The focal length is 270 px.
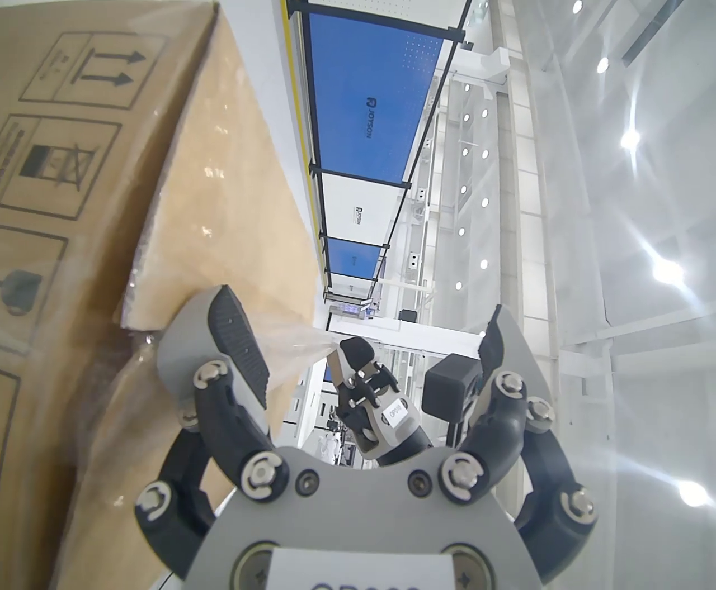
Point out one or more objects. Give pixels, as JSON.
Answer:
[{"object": "box", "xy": [85, 224]}, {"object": "tape strand", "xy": [301, 341]}]

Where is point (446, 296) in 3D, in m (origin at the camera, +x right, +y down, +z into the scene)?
(2.538, 0.060, 8.307)

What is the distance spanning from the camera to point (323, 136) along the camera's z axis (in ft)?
8.584

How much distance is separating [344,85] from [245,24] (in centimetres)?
104.6

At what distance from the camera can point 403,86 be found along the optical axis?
2080 millimetres

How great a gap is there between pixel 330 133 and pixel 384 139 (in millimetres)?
524

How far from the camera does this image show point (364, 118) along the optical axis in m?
2.381

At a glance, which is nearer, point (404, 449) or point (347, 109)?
point (404, 449)

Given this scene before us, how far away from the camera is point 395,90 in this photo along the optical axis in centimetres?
211.1

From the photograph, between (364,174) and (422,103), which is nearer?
(422,103)

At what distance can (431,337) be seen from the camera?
22.636 ft

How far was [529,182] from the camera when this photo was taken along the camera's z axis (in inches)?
282.36

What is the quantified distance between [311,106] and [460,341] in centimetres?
606.8

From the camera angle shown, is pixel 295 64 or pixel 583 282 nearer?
pixel 295 64

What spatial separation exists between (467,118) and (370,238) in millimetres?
7655

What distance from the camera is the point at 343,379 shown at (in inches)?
11.06

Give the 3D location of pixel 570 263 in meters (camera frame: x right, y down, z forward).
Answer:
(4.807, -0.725, 6.099)

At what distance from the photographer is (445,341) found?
22.482ft
